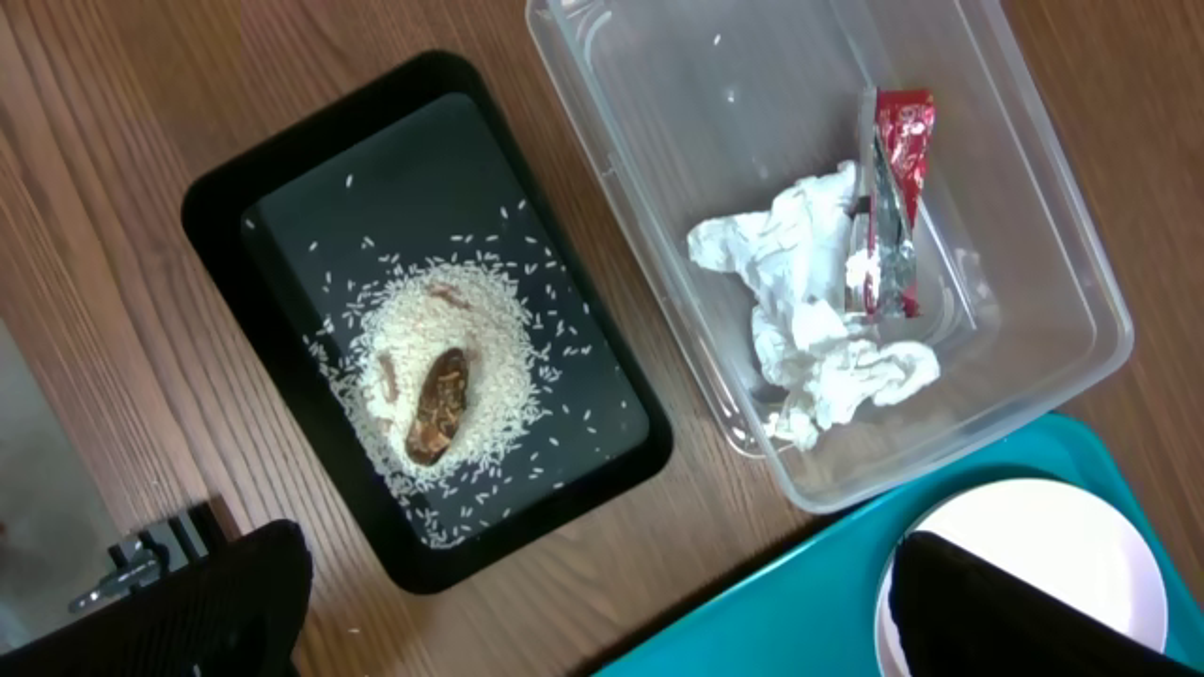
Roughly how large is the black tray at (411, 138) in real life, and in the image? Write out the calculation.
Actual size ≈ 28.1 cm
Edge pixels: (311, 116), (542, 532)
Size in the image = sqrt((542 - 311)^2 + (532 - 116)^2) = 476 px
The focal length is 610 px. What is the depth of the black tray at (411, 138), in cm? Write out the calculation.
Distance = focal length * actual size / size in the image = 610 * 28.1 / 476 = 36.0 cm
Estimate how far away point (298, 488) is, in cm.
38.4
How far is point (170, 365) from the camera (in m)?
0.374
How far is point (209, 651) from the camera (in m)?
0.073
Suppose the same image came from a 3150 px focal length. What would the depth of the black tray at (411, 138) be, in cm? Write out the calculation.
Distance = focal length * actual size / size in the image = 3150 * 28.1 / 476 = 186.0 cm
